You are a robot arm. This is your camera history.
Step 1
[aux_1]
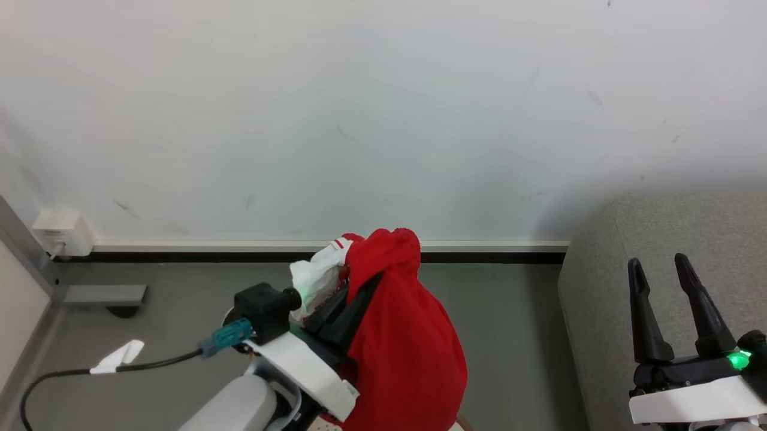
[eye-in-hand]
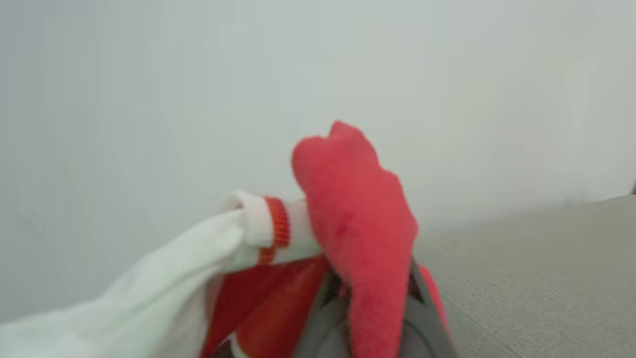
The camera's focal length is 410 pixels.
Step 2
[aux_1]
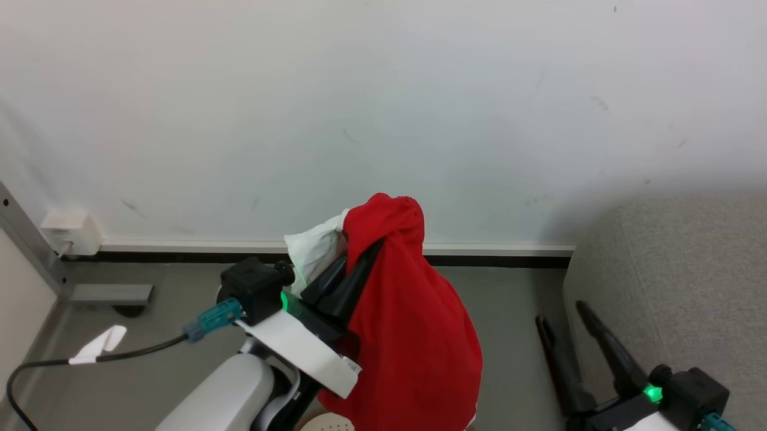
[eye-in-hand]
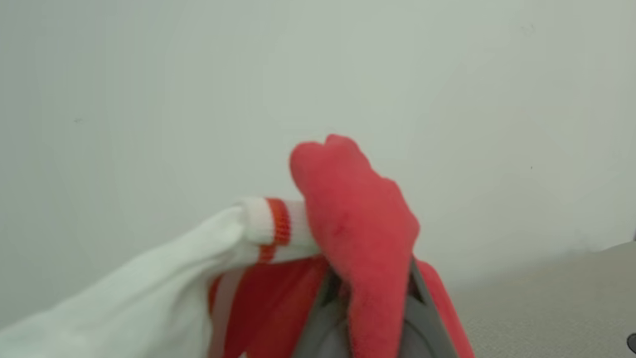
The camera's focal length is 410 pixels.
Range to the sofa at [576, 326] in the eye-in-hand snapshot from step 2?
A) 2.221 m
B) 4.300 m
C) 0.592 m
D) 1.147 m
C
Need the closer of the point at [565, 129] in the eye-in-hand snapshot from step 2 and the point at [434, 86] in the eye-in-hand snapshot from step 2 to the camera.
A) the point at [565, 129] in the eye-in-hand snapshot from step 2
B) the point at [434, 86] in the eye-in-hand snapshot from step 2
B
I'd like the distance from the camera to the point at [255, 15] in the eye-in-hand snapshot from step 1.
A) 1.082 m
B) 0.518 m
B
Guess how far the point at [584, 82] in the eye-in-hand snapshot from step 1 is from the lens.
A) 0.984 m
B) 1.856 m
A
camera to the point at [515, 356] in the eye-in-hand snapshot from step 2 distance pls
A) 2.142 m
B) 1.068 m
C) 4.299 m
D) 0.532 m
D
